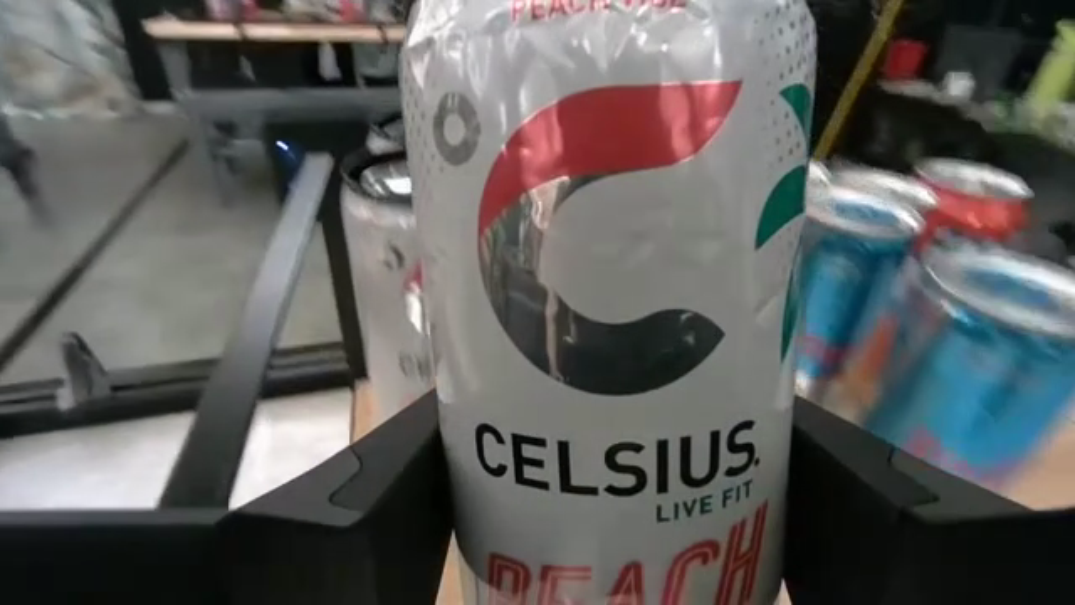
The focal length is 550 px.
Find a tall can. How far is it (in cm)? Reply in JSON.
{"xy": [607, 115], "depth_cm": 5.9}
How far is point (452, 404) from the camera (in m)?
0.076
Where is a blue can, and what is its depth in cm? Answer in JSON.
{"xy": [980, 372], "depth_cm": 15.8}
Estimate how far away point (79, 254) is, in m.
2.159
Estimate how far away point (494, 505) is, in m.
0.075
